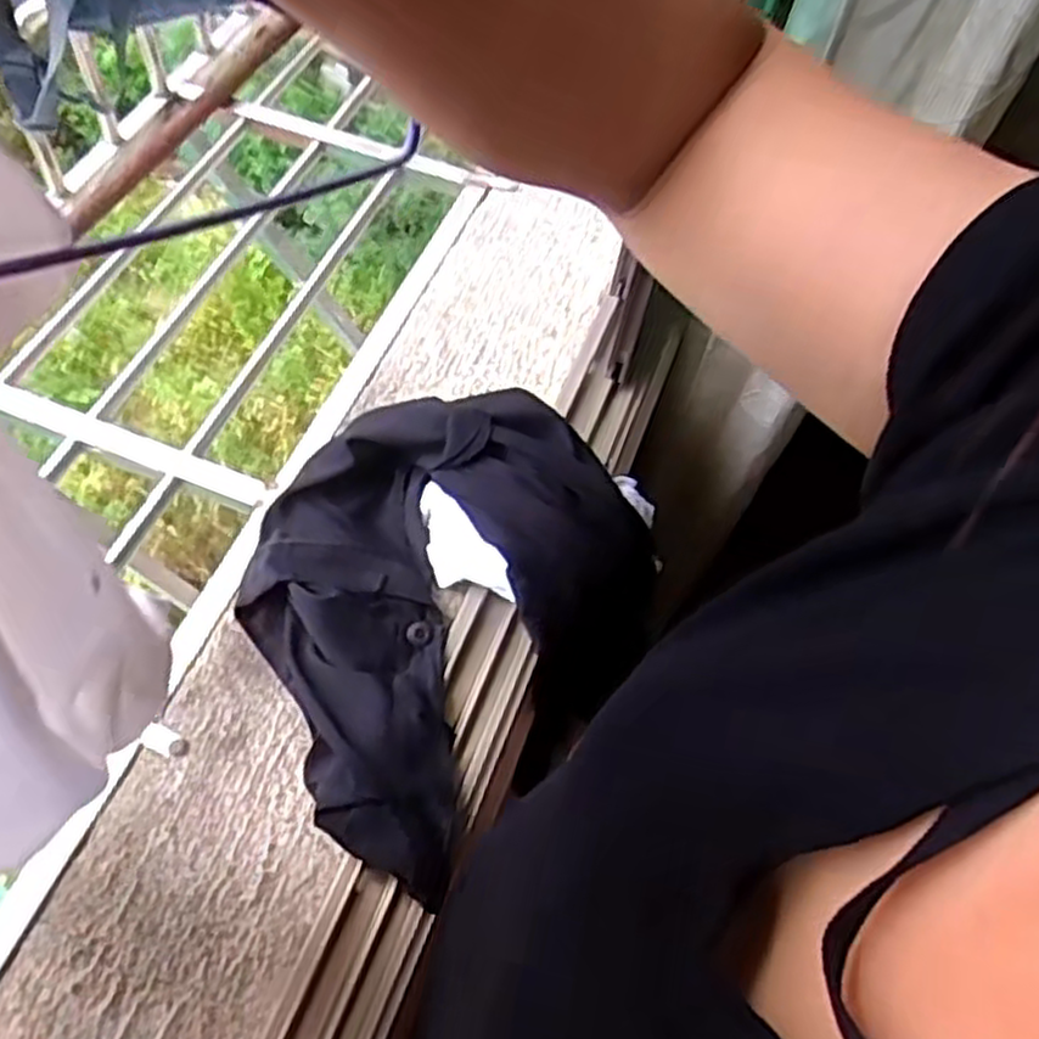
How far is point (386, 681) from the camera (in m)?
0.680
